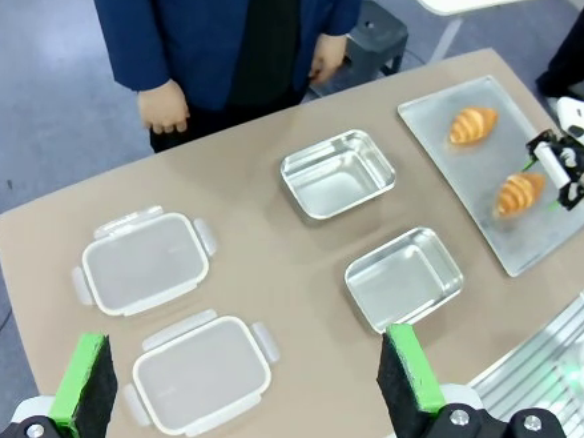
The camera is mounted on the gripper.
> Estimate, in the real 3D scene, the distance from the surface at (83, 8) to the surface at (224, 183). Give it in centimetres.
About 190.0cm.
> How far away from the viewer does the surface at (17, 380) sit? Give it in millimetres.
About 1394mm.
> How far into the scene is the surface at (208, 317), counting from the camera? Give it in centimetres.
About 72.0cm.
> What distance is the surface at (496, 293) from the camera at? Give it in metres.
About 0.822m.
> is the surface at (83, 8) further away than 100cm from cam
Yes.
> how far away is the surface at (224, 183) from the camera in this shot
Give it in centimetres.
About 82.5cm.
